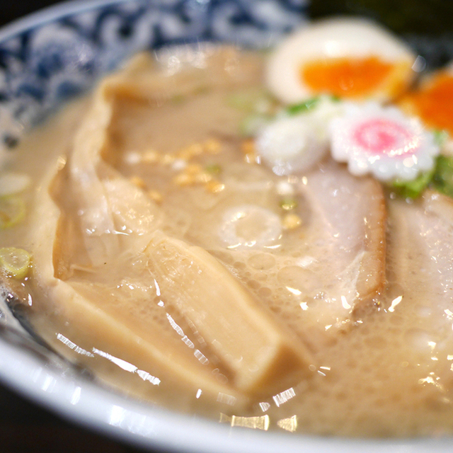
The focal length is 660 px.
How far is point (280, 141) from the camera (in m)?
0.19
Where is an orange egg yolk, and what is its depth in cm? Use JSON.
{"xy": [346, 76], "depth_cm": 22.8}
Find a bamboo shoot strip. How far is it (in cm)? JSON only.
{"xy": [227, 317], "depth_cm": 14.9}
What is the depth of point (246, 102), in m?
0.22
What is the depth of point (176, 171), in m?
0.20
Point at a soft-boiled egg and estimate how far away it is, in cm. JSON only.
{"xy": [341, 62], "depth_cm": 23.1}
